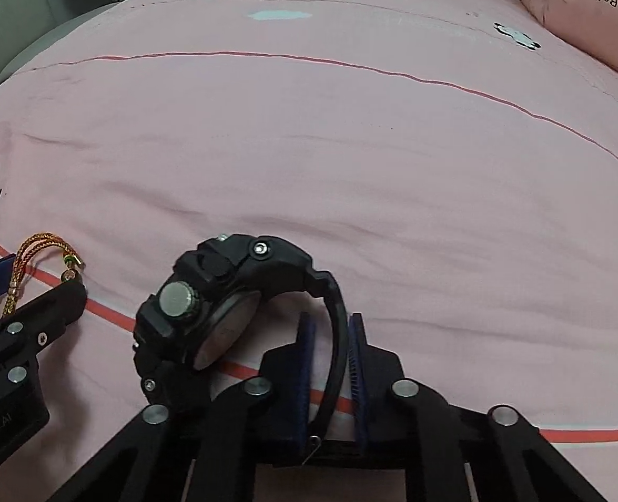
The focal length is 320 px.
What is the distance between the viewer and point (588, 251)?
0.419 feet

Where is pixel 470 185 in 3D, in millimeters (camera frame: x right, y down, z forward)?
(84, -35, 151)

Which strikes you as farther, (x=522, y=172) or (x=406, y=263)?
(x=522, y=172)

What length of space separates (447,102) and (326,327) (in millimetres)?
186

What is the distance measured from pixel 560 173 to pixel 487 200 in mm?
83

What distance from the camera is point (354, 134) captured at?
0.172 m

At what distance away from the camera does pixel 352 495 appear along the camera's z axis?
0.078 meters

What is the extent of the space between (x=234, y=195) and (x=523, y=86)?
29.6cm

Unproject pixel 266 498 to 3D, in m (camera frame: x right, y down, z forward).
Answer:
(-0.015, 0.077, 0.078)

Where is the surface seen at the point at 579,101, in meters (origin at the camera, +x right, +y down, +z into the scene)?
(0.312, -0.177, 0.246)

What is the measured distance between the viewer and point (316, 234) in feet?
0.435

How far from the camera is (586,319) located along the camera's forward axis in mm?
106

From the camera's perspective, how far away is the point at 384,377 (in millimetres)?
83

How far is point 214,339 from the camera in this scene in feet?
0.286

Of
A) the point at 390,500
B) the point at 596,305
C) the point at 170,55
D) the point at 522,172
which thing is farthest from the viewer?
the point at 170,55

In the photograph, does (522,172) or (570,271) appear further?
(522,172)

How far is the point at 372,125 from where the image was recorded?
17.8cm

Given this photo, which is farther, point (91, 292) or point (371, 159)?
point (371, 159)

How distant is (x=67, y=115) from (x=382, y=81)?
26.1 centimetres

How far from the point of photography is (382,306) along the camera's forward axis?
0.377 feet

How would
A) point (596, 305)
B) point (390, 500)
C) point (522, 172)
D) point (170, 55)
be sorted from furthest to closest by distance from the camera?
point (170, 55)
point (522, 172)
point (596, 305)
point (390, 500)

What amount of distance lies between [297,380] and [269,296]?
0.095 feet

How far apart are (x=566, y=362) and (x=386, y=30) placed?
1.163 ft
